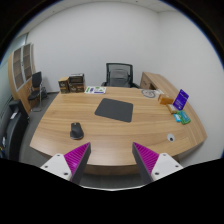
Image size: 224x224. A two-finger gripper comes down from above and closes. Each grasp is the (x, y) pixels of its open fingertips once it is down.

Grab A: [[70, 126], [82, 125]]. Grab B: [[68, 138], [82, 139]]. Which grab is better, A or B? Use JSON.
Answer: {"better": "A", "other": "slips"}

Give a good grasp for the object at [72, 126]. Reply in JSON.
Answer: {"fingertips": [[70, 129], [84, 130]]}

